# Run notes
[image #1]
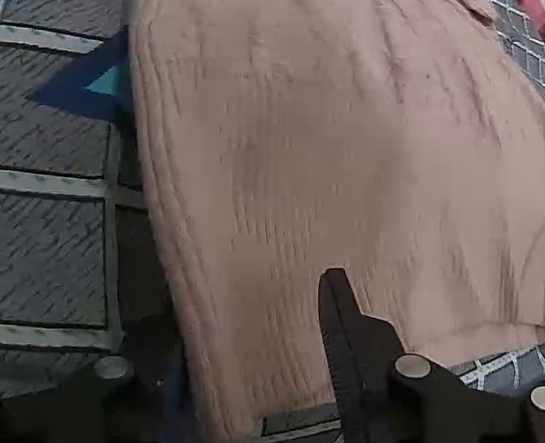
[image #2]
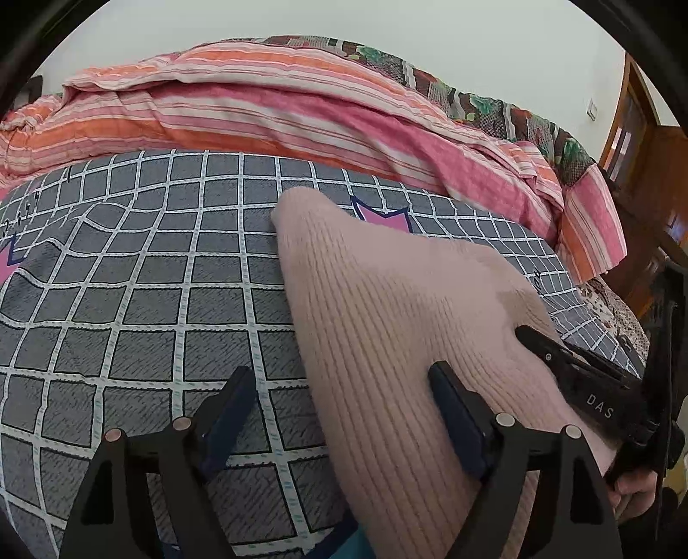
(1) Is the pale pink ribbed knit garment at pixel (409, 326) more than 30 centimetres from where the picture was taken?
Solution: No.
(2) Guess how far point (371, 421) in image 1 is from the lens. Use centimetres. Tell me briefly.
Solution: Estimated at 7.3 centimetres.
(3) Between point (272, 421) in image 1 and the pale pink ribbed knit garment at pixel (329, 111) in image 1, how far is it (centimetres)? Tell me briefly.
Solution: Straight line: 10.3 centimetres.
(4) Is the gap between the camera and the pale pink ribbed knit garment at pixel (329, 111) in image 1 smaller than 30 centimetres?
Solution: Yes.
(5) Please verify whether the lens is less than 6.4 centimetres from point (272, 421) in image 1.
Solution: No.
